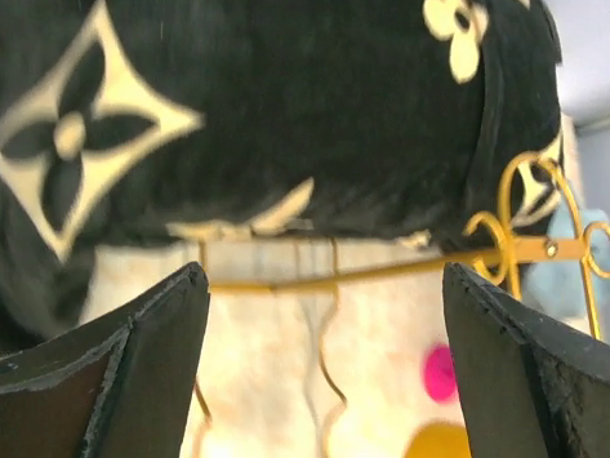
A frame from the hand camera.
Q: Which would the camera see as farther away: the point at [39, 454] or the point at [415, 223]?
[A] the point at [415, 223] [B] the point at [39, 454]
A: A
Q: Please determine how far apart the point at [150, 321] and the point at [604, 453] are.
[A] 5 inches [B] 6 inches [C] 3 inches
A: C
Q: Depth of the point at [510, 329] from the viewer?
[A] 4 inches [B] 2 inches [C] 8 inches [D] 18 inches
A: A
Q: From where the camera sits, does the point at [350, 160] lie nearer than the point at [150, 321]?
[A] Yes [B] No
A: B
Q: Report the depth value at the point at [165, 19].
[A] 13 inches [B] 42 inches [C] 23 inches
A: A
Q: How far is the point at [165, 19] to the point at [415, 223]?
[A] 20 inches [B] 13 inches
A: B
